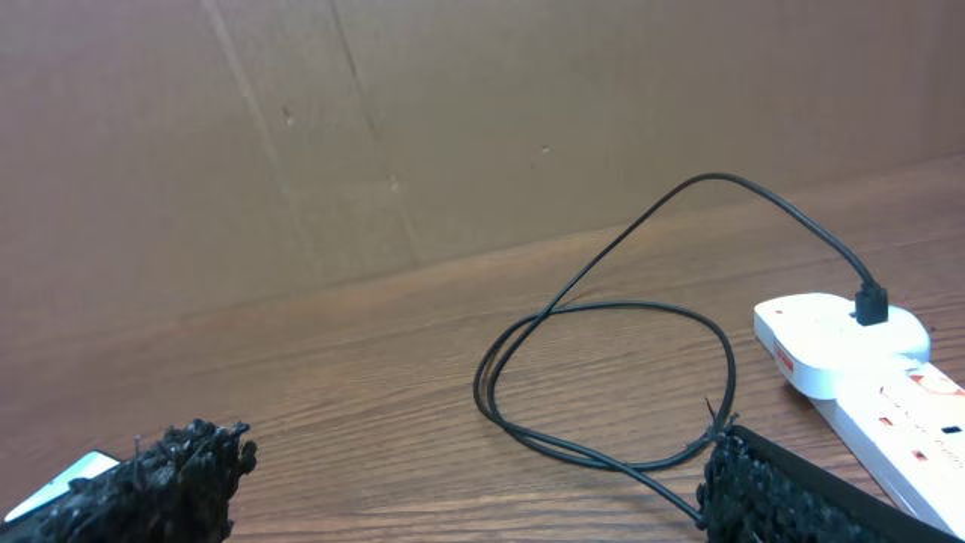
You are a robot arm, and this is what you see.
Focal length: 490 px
**Question:** Does the end effector have to travel left to line up with the black plug?
**Answer:** No.

**Question:** How far must the jaws travel forward to reach the level of the black plug in mm?
**Answer:** 162

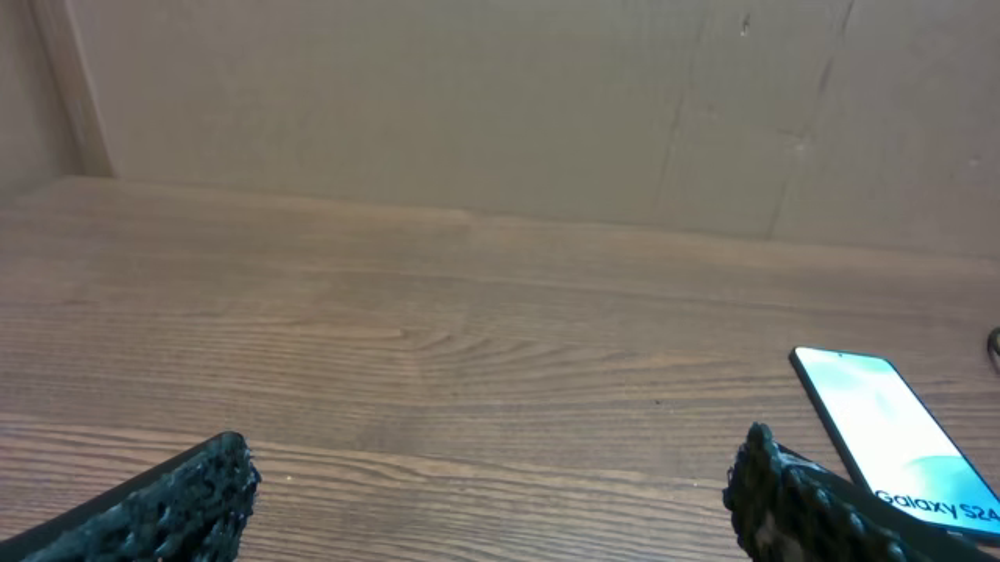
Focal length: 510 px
**Question:** Does the end effector have to travel left to line up with the phone?
**Answer:** No.

**Question:** How far must the jaws travel forward to reach the level of the phone in mm?
**Answer:** 165

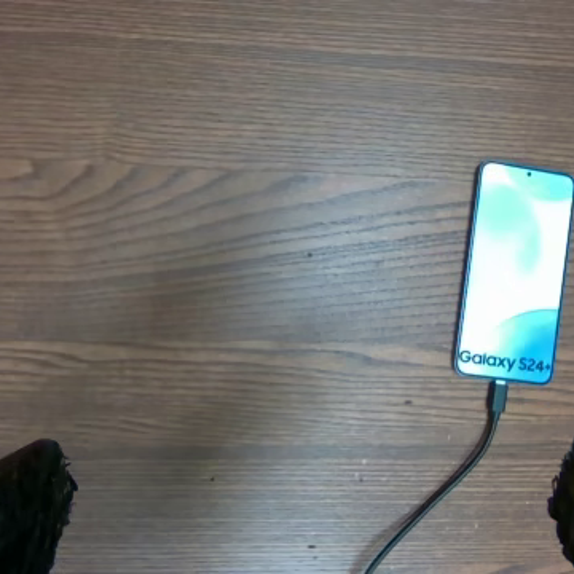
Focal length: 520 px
**Question:** Does the end effector have to travel left to line up with the phone?
**Answer:** No.

**Question:** How far must the jaws travel forward to reach the level of the phone in mm?
**Answer:** 264

